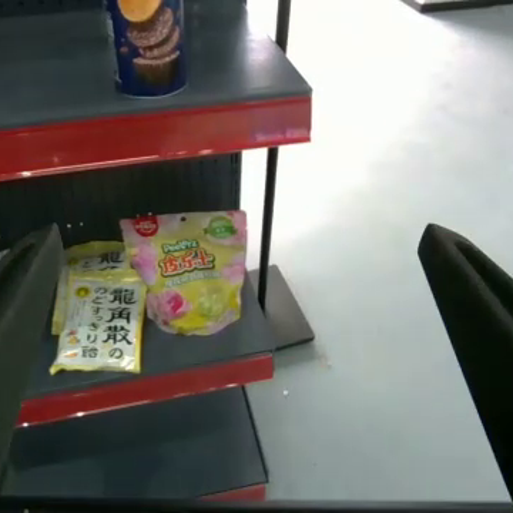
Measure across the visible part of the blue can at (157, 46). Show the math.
Actual size ≈ 5.6 cm
Edge pixels: (115, 49), (183, 45)
Size in pixels = √((183 − 115)² + (49 − 45)²) = 68 px
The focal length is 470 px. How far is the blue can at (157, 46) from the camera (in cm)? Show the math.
Depth = focal length × actual size ÷ size in pixels = 470 × 5.6 ÷ 68 = 38.7 cm
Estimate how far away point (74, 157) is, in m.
0.393
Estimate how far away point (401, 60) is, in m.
2.680
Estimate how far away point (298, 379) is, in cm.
129.7
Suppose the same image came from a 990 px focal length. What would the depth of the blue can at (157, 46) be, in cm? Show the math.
Depth = focal length × actual size ÷ size in pixels = 990 × 5.6 ÷ 68 = 81.5 cm
